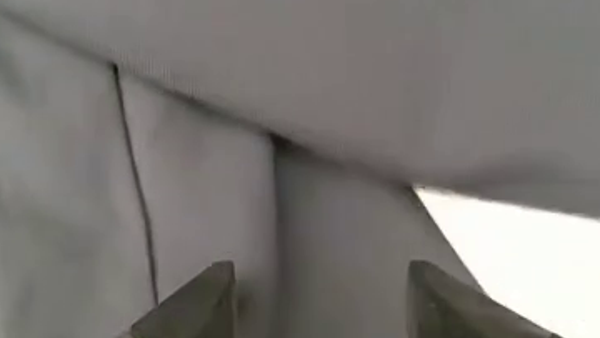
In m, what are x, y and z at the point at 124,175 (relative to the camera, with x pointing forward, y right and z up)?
(0.134, -0.044, -0.002)

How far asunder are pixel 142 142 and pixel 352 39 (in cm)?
5.7

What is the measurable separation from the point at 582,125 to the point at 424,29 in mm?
43

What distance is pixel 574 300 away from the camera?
0.133 m

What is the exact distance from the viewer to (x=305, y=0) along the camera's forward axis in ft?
0.437

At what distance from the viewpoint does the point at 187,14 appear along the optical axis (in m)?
0.133

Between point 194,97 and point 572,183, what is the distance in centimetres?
9.2

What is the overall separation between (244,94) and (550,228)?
3.21 inches

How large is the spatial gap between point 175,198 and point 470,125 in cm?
7.2

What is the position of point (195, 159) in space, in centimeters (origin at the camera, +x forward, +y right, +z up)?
(13.2, -2.6, 0.2)

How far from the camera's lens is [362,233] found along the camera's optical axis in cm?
13.4

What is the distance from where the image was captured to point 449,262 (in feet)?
0.443

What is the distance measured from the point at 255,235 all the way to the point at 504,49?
0.073m

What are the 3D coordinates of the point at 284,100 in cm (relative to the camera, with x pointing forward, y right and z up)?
(13.0, -0.4, 1.6)

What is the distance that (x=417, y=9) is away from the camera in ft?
0.432

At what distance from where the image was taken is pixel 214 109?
134 mm

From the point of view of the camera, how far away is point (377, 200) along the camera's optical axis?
0.136 m

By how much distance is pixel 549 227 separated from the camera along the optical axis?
0.134 metres
